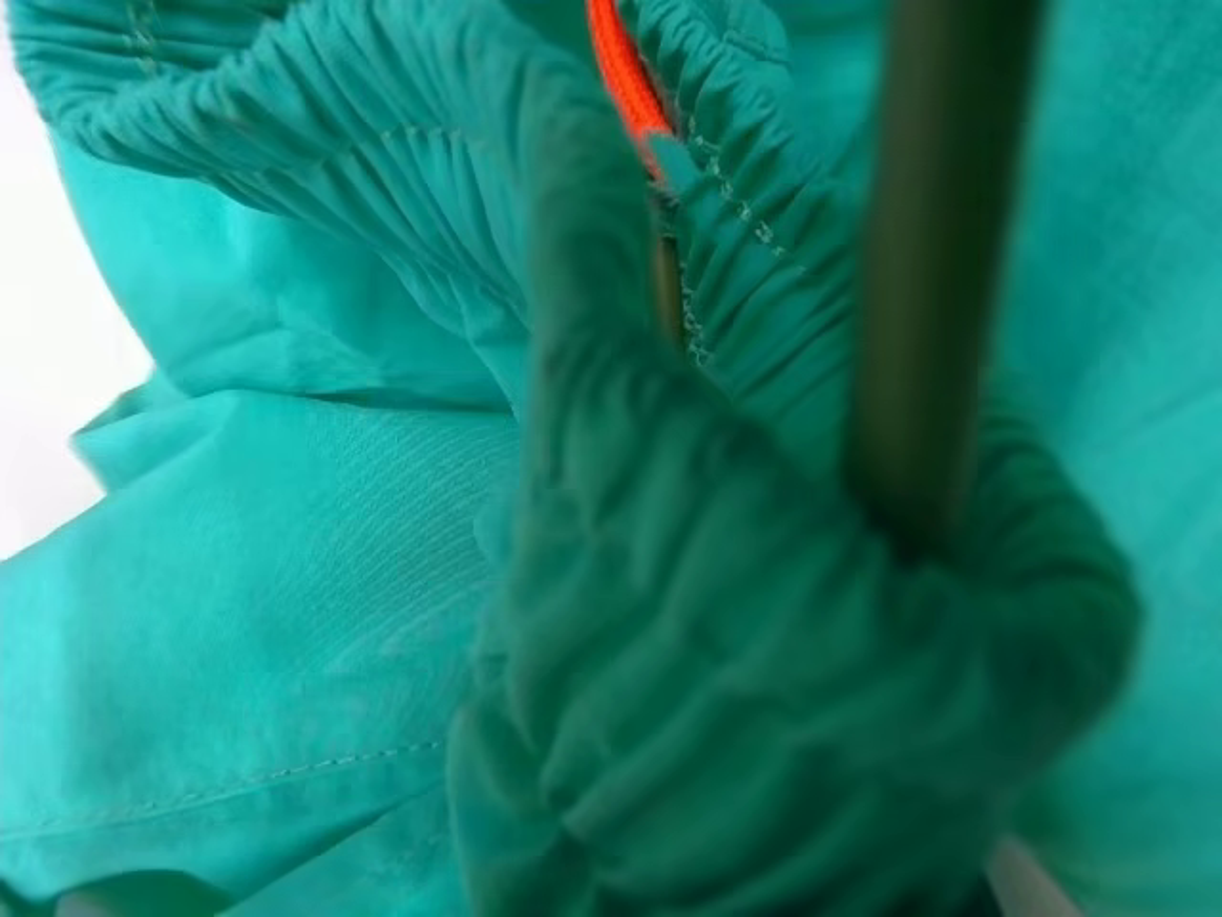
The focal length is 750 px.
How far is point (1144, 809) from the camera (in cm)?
9.6
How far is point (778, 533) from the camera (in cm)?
9.8
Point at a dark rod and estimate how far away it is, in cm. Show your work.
Location: (961, 62)
Endpoints: (863, 262), (998, 278)
Span in the image = √((998 − 863)² + (278 − 262)²) = 136 px
True span ≈ 1.1 cm
Distance from the camera = focal length × true span / span in the image = 750 × 1.1 / 136 = 6.1 cm
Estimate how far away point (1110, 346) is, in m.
0.12
